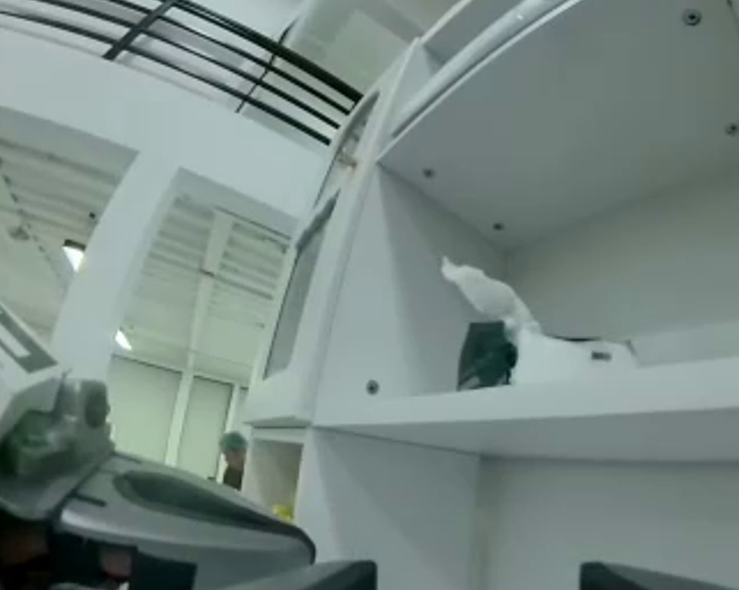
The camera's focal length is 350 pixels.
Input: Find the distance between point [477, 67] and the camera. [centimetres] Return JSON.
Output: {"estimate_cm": 30.9}
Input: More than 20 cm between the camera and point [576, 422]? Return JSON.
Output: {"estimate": false}
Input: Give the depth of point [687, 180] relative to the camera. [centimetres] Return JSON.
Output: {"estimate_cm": 30.3}
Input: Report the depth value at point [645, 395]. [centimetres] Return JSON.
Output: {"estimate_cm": 8.0}
